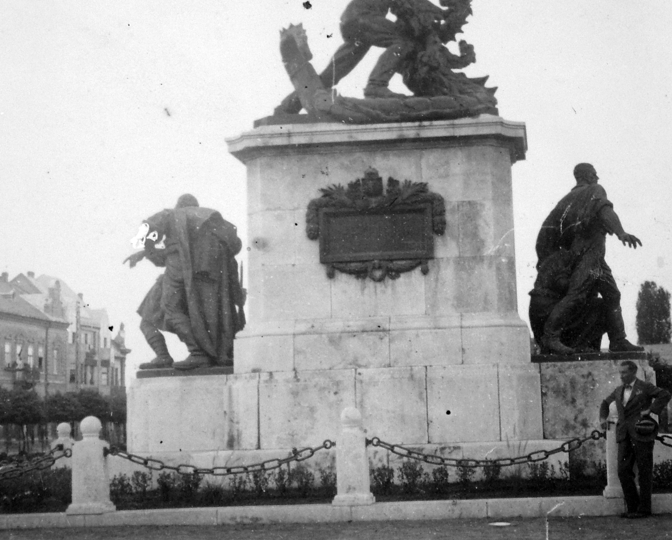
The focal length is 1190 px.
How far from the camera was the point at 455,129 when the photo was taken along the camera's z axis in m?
14.2

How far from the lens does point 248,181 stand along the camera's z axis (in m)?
14.9

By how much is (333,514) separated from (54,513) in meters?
2.80

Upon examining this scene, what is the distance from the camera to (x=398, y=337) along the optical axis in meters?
14.0

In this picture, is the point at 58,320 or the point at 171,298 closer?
the point at 171,298

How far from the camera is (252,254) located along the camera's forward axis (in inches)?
576

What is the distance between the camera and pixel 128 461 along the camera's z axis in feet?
45.6

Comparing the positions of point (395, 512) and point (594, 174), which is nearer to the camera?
point (395, 512)

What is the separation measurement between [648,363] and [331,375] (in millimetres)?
3933

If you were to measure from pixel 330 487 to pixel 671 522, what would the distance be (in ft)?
12.8

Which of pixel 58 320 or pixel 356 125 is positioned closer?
pixel 356 125

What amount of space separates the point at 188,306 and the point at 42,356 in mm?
60194

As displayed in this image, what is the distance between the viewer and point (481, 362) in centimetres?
1375

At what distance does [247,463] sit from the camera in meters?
13.5

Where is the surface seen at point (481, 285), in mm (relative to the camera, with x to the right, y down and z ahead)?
(1734, 178, 14125)

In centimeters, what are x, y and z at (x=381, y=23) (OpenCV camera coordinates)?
(59, -317, 1527)

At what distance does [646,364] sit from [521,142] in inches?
122

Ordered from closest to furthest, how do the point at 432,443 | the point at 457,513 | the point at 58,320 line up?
the point at 457,513
the point at 432,443
the point at 58,320

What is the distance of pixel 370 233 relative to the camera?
14300 millimetres

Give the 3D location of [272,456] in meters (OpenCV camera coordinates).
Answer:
(-0.71, 2.08, 13.44)

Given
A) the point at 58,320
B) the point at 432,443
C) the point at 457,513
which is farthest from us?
the point at 58,320

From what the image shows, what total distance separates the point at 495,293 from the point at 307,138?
2940 mm

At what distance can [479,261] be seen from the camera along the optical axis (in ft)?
46.4
